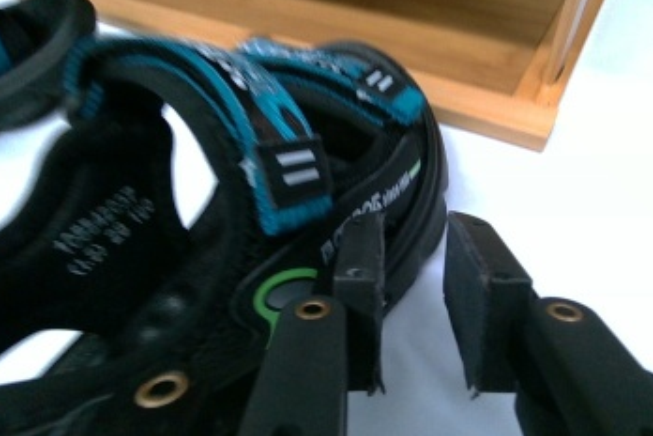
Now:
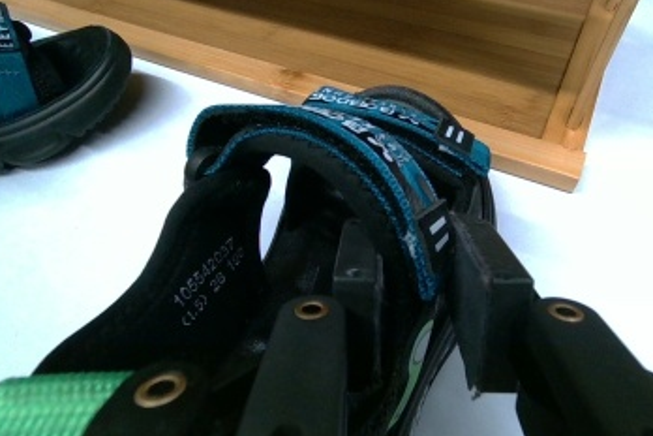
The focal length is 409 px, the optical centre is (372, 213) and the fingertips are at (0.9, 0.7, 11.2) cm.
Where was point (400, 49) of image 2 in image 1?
[376, 8]
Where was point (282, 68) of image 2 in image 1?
[250, 31]
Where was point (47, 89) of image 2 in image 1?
[18, 49]
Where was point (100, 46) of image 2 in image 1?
[61, 2]
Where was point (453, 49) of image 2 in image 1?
[432, 6]
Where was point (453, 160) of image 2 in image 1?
[373, 108]
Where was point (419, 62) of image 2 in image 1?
[394, 21]
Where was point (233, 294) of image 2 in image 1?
[142, 247]
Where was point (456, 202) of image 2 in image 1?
[371, 151]
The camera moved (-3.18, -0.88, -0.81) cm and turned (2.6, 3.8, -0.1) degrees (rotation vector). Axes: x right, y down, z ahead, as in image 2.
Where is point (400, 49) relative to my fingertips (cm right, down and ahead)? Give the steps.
In image 1: (376, 8)
Lens distortion: small
Corrected for the turn = (376, 8) rotated by (-2.6, -3.8, 0.1) degrees = (349, 30)
Shift in x = 349 - 400 = -51 px
Pixels from centre = 349 - 372 = -23 px
Depth = (focal length * move right - pixels from centre * move ahead) / shift = (409 * (-3.18) - (-23) * (-0.81)) / (-51) = (-1300.62 - 18.63) / (-51) = -1319.25 / (-51) = 25.9 cm
Right of the camera = (x - centre x) * depth / focal length = (400 - 372) * 25.9 / 409 = 1.8 cm
Down from the camera = (y - centre y) * depth / focal length = (49 - 213) * 25.9 / 409 = -10.4 cm
Offset = (right, down, depth) - fingertips = (1.8, -10.4, 25.9) - (0.9, 0.7, 11.2) = (0.9, -11.1, 14.7) cm
Between the fingers? no
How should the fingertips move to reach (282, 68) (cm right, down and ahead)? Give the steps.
In image 1: (250, 31)
Lens distortion: small
Corrected for the turn = (250, 31) rotated by (-2.6, -3.8, 0.1) degrees = (223, 49)
Shift in x = 223 - 282 = -59 px
Pixels from centre = 223 - 372 = -149 px
Depth = (focal length * move right - pixels from centre * move ahead) / shift = (409 * (-3.18) - (-149) * (-0.81)) / (-59) = (-1300.62 - 120.69) / (-59) = -1421.31 / (-59) = 24.1 cm
Right of the camera = (x - centre x) * depth / focal length = (282 - 372) * 24.1 / 409 = -5.3 cm
Down from the camera = (y - centre y) * depth / focal length = (68 - 213) * 24.1 / 409 = -8.5 cm
Offset = (right, down, depth) - fingertips = (-5.3, -8.5, 24.1) - (0.9, 0.7, 11.2) = (-6.2, -9.2, 12.9) cm
Between the fingers? no
